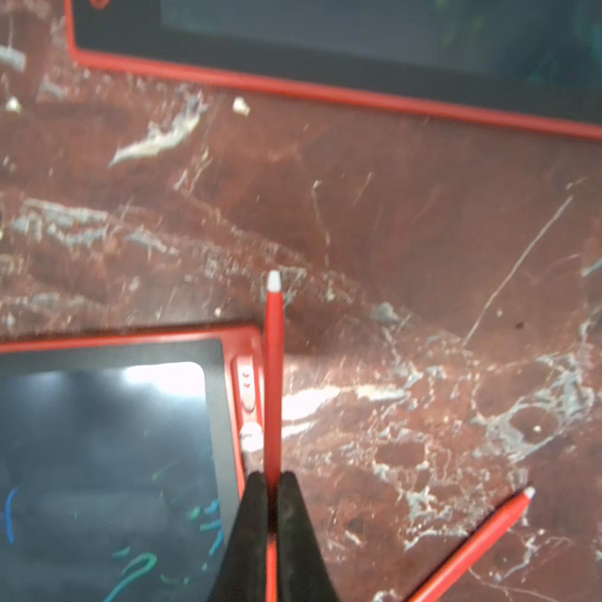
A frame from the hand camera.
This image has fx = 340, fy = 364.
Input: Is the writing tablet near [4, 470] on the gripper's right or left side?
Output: Left.
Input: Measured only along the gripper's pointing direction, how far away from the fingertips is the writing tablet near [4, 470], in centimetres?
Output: 3.5 centimetres.
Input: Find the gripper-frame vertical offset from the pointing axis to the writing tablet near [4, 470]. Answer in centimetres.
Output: Down by 3.9 centimetres.
